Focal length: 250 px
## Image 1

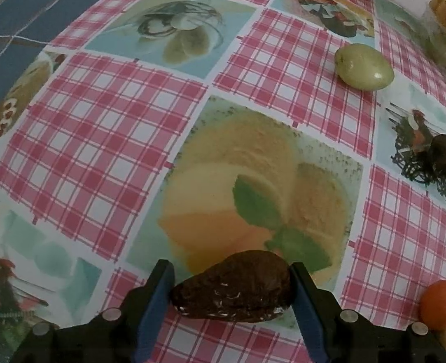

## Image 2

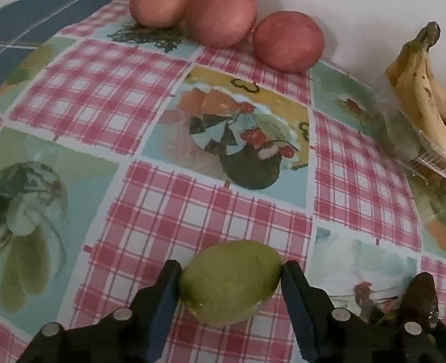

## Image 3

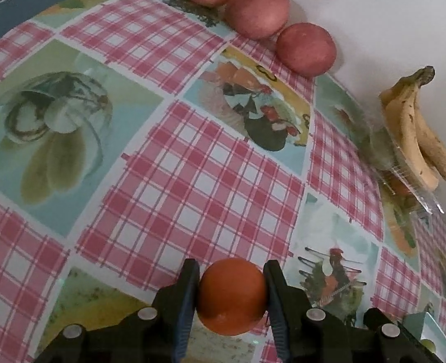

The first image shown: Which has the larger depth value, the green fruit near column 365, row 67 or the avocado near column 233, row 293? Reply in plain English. The farther one is the green fruit.
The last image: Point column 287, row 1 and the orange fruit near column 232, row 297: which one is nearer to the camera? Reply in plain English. The orange fruit near column 232, row 297 sits closer.
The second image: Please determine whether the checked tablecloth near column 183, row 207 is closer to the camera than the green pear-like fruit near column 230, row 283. no
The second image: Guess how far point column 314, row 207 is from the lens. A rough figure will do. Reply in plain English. I'd estimate 17 cm.
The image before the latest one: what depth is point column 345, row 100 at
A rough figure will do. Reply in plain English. That's 27 cm.
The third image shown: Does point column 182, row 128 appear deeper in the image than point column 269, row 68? no
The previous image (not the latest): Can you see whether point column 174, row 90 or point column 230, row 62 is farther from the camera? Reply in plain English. Point column 230, row 62 is deeper.
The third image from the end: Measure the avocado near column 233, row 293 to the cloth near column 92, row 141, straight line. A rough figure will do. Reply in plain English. Around 12 cm, point to point.
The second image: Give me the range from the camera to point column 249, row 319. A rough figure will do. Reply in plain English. 12 cm or so.
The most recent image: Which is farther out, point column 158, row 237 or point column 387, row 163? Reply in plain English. I'd go with point column 387, row 163.
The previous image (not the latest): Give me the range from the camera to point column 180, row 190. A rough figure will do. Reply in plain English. Around 15 cm.
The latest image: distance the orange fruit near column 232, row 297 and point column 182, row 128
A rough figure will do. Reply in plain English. It's about 12 cm.
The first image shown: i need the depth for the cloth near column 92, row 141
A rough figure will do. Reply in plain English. I'd estimate 14 cm.
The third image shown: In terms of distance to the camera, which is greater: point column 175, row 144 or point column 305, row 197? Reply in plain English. Point column 305, row 197 is further.
